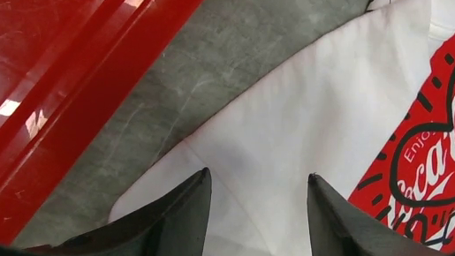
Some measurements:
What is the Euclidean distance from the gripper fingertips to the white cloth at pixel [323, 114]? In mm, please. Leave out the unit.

112

